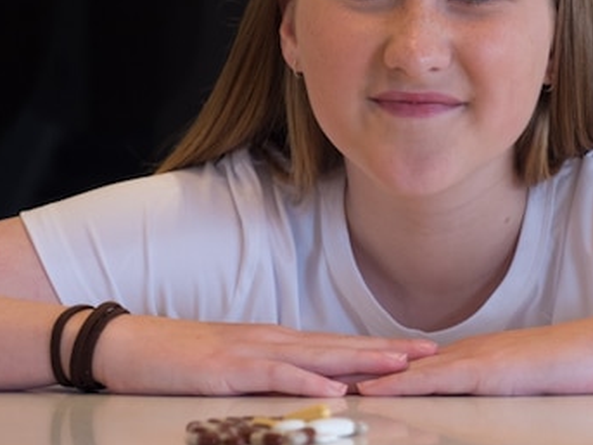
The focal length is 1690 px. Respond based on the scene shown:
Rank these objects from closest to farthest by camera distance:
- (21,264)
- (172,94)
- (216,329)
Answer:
(216,329), (21,264), (172,94)

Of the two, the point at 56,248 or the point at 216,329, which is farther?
the point at 56,248

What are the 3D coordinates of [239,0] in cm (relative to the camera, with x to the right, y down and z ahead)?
(-10, -37, 285)

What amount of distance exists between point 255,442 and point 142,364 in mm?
323

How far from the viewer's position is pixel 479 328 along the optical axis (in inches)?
55.6

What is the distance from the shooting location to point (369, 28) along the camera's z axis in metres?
1.30

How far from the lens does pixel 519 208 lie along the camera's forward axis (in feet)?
4.83

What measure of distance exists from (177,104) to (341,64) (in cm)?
161

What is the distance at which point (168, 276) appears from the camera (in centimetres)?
145

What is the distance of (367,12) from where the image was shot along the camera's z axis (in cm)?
131

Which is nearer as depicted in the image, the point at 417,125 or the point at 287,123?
the point at 417,125

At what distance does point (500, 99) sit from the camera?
1.29 m

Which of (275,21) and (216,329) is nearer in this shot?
(216,329)

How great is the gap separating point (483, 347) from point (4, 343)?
1.11ft

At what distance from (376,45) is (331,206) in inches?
9.6

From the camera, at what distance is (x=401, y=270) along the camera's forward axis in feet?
4.86

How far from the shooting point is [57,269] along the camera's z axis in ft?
4.66

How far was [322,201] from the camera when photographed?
4.94ft

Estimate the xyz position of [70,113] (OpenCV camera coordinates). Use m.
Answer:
(-0.39, -0.19, 2.92)

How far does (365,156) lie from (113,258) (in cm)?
25

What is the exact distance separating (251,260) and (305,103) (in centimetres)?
16

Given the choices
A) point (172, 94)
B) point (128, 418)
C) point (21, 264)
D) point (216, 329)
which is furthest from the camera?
point (172, 94)

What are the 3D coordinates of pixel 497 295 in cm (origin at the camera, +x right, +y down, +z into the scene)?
(17, 6, 142)
